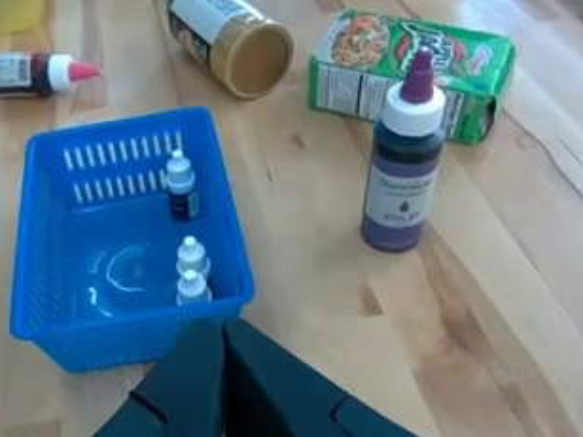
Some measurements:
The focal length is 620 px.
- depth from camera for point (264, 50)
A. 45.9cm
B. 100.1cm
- A
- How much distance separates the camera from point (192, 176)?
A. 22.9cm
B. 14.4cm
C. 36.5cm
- C
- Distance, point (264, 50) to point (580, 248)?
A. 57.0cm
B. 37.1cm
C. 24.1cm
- C
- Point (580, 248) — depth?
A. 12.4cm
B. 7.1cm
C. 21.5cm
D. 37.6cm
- D
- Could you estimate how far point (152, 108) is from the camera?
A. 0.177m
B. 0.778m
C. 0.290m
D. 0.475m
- D
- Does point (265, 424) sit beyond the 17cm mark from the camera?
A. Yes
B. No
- B
